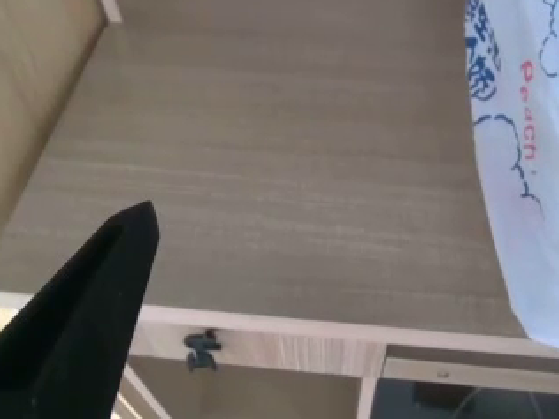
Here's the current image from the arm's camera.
Hey, which is nearer the camera, the spot at pixel [57, 182] or the spot at pixel [517, 57]? Tell me briefly. The spot at pixel [517, 57].
Find the depth of the spot at pixel [455, 137]. Roughly is fine. Answer in a sentence. The depth is 526 mm.
whether the spot at pixel [418, 412] is farther from the viewer than the spot at pixel [245, 117] Yes
